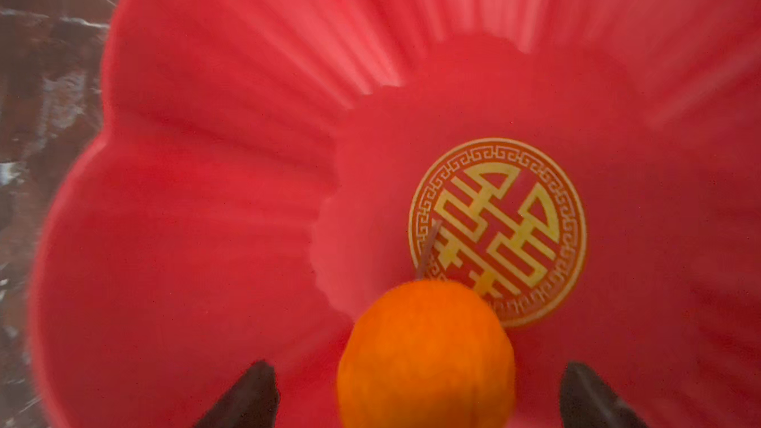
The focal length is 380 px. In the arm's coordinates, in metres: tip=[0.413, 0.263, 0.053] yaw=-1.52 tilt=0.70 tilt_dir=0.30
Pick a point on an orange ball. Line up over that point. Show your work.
Orange ball: at (425, 369)
Spot straight below the gripper: (409, 379)
Gap right in the image ≈ 0.006 m
Gap up in the image ≈ 0.005 m
Image right, in the arm's axes = (cos(yaw), sin(yaw)) = (cos(-1.52), sin(-1.52)) = (0.051, -0.999)
Image up, in the arm's axes = (-sin(yaw), cos(yaw)) = (0.999, 0.051)
Move = gap right × image right + gap up × image up = 0.006 × (0.051, -0.999) + 0.005 × (0.999, 0.051) = (0.005, -0.006) m
Target = tip + move = (0.413, 0.263) + (0.005, -0.006) = (0.418, 0.257) m
Distance to move = √(0.005² + (-0.006)²) = 0.008 m
Lined up already (within 0.02 m)? 0.008 < 0.02, so yes
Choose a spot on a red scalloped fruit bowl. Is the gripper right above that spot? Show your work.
Red scalloped fruit bowl: at (674, 1)
Spot straight below the gripper: (409, 379)
Gap right in the image ≈ 0.080 m
Gap up in the image ≈ 0.098 m
Image right, in the arm's axes = (cos(yaw), sin(yaw)) = (cos(-1.52), sin(-1.52)) = (0.051, -0.999)
Image up, in the arm's axes = (-sin(yaw), cos(yaw)) = (0.999, 0.051)
Move = gap right × image right + gap up × image up = 0.080 × (0.051, -0.999) + 0.098 × (0.999, 0.051) = (0.102, -0.075) m
Target = tip + move = (0.413, 0.263) + (0.102, -0.075) = (0.515, 0.188) m
Distance to move = √(0.102² + (-0.075)²) = 0.127 m
Lined up (within 0.02 m)? 0.127 ≥ 0.02, so no
